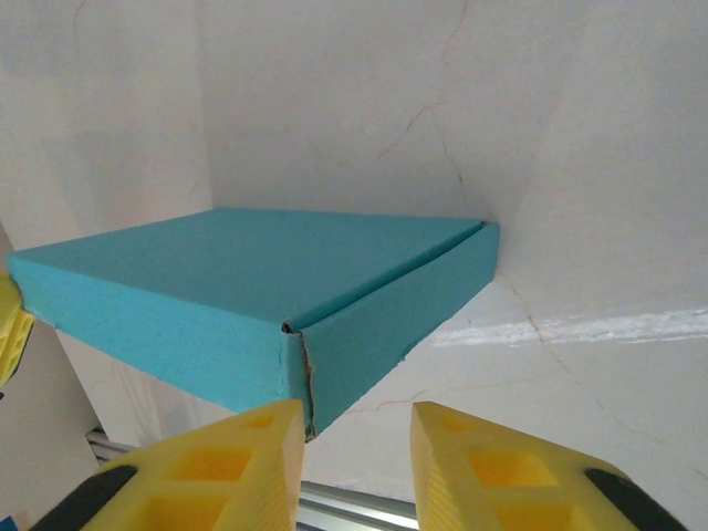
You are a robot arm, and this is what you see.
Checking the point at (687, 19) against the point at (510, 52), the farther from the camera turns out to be the point at (510, 52).
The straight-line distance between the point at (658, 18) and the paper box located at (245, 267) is 0.158m.
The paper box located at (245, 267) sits 0.151m from the camera.
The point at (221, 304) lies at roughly 0.117m from the camera.
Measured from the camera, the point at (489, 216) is 0.194m away.
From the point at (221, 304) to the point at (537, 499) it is 0.087m.
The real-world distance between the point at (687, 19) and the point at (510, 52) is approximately 0.054m.
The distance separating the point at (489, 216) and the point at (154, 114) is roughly 0.254m.
